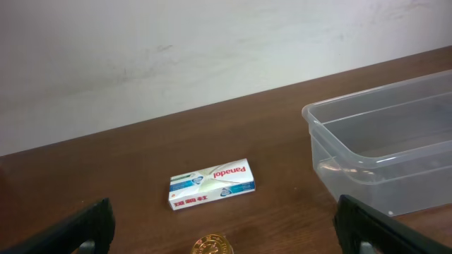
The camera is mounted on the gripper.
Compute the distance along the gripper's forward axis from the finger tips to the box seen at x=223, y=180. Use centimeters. 18.9 cm ahead.
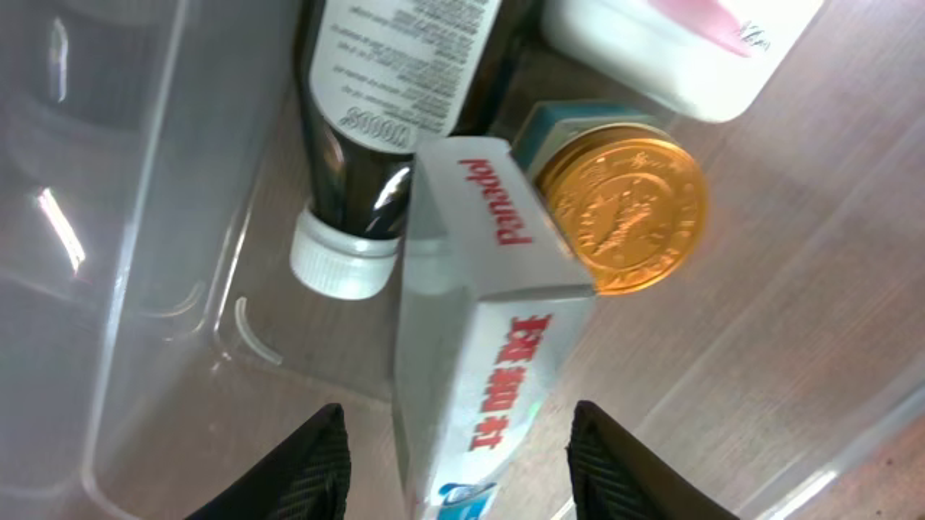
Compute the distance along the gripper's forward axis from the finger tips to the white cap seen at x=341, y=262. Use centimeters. 4.4 cm ahead.
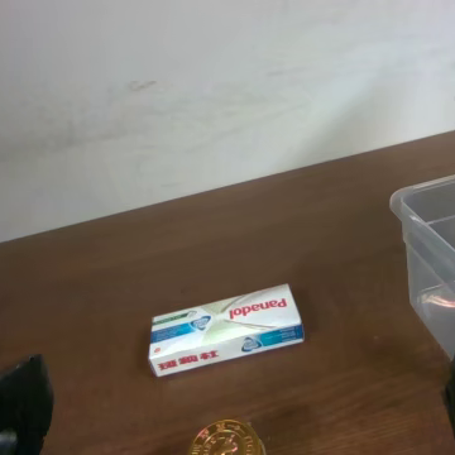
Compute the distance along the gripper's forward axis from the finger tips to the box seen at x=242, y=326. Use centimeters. 18.8 cm ahead.
